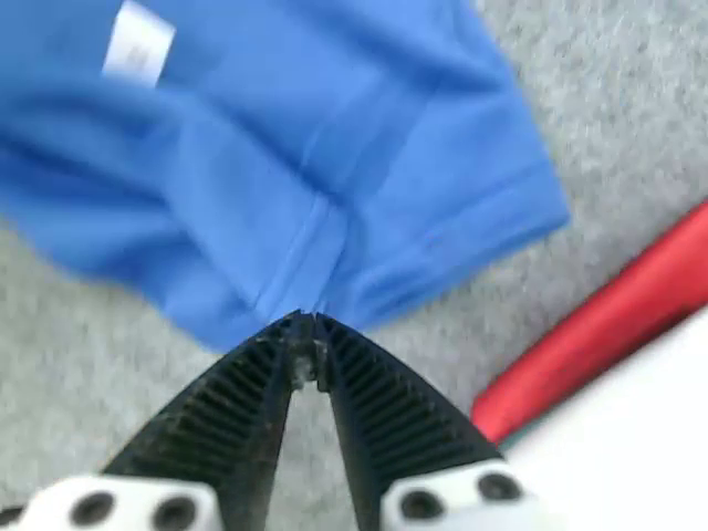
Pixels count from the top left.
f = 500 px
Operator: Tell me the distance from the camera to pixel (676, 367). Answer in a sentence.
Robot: The depth at pixel (676, 367) is 179 millimeters.
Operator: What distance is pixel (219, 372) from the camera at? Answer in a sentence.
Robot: The depth at pixel (219, 372) is 105 millimeters.
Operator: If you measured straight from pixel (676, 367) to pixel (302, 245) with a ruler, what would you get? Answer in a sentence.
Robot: The distance from pixel (676, 367) to pixel (302, 245) is 142 millimeters.
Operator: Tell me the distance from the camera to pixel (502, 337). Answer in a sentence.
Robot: Along the camera's viewing axis, pixel (502, 337) is 217 millimeters out.
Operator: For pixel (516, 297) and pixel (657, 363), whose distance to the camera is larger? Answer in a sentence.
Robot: Checking pixel (516, 297) against pixel (657, 363), the farther from the camera turns out to be pixel (516, 297).
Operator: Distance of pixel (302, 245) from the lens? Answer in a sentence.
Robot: The estimated depth of pixel (302, 245) from the camera is 193 millimeters.
